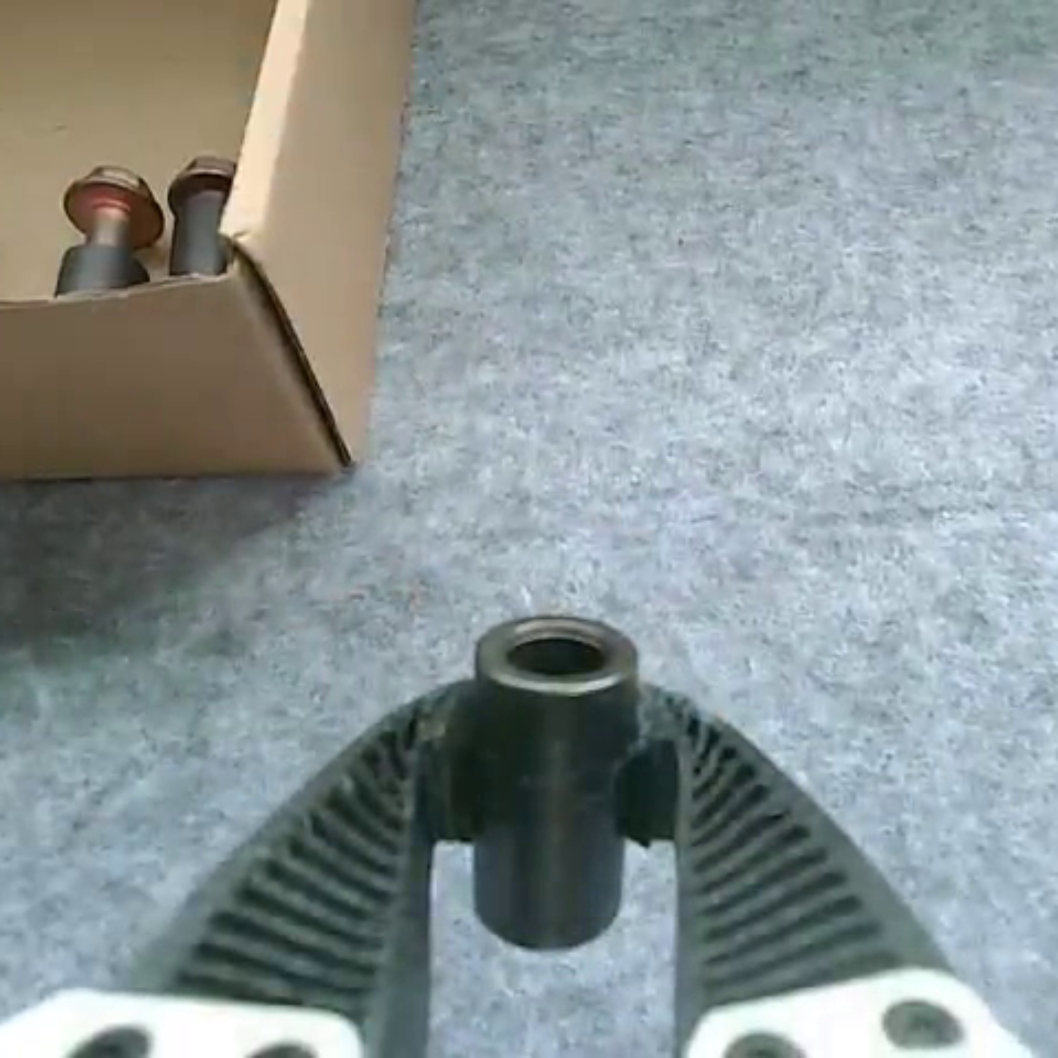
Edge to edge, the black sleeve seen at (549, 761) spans 0.8 inches.
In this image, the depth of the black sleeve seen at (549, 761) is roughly 4.3 inches.
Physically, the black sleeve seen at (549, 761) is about 1.5 inches in length.
